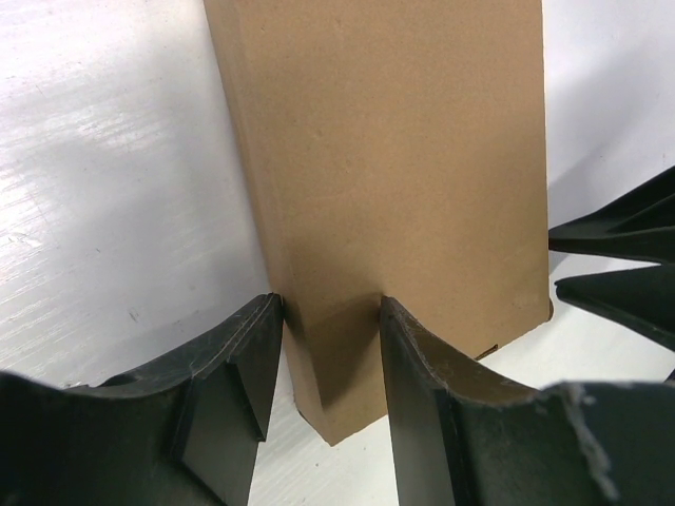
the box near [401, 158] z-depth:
146 mm
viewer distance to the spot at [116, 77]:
123 mm
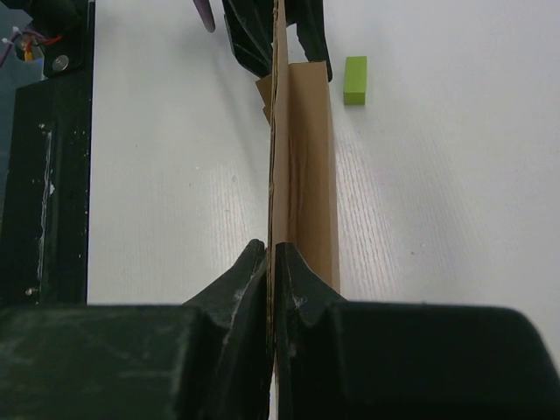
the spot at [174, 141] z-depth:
451 mm
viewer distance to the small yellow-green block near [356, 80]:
392 mm
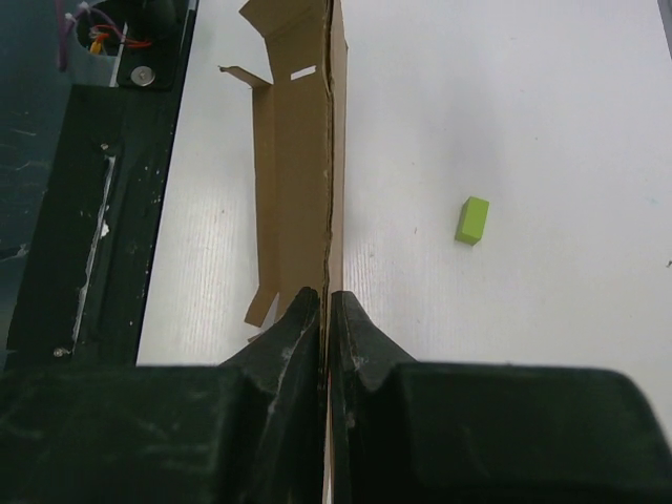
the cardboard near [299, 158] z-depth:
284 mm
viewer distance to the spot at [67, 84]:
521 mm
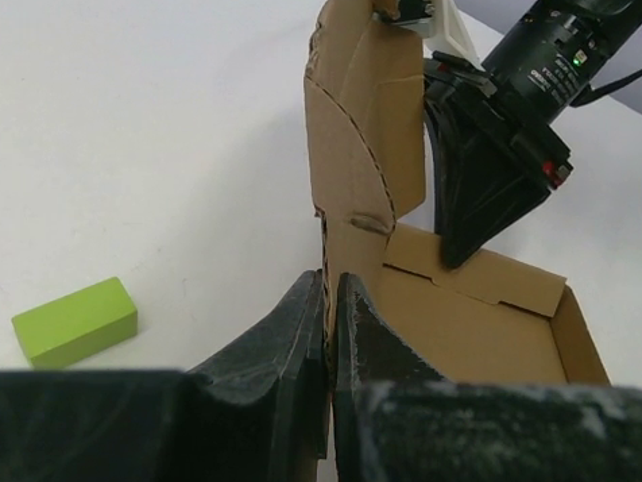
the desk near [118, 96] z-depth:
403 mm
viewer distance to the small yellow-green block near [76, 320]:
259 mm
